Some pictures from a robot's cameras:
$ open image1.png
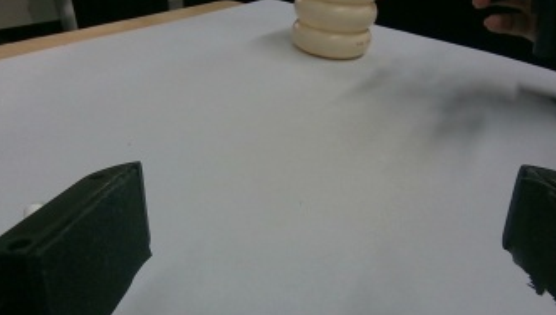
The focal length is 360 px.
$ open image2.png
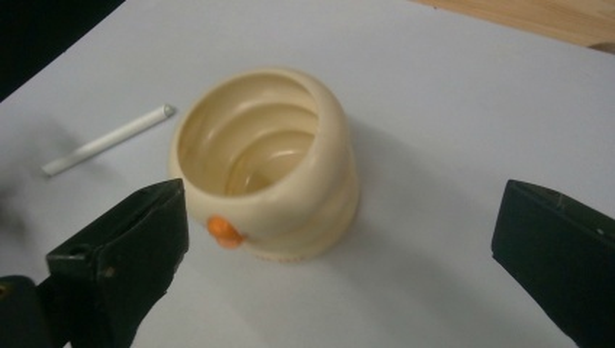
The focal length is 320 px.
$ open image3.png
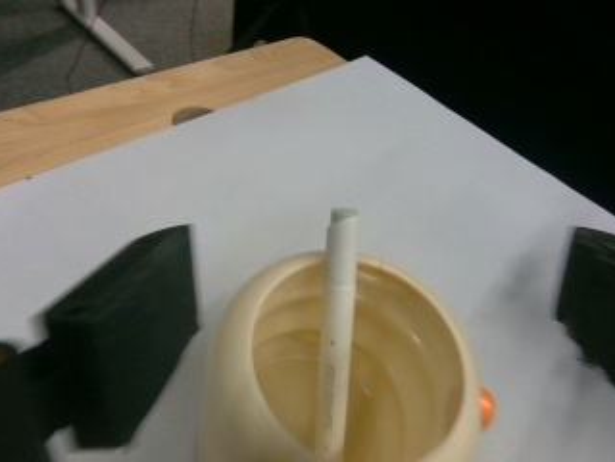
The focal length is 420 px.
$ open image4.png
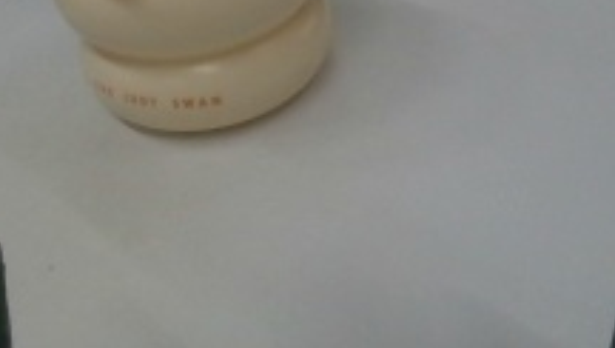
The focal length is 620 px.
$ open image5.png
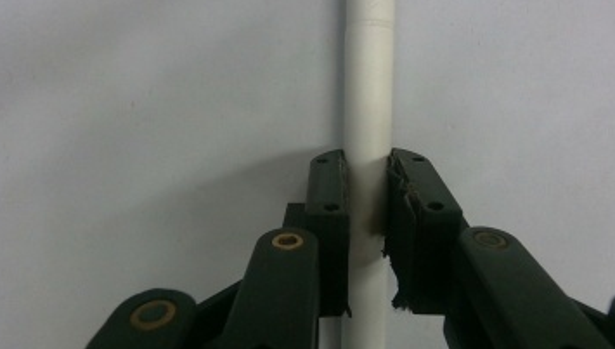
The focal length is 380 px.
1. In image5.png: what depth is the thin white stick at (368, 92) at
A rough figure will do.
0.09 m
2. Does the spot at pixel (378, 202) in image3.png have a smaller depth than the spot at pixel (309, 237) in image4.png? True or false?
false
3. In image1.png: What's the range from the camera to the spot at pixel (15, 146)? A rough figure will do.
0.25 m
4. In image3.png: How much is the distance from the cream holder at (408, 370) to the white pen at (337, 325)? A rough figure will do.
0.05 m
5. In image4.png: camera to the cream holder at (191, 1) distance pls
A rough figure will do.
0.20 m
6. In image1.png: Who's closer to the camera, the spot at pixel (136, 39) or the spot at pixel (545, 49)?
the spot at pixel (545, 49)
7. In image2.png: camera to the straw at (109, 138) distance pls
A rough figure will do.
0.31 m
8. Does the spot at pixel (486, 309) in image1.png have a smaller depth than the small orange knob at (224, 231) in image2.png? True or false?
false
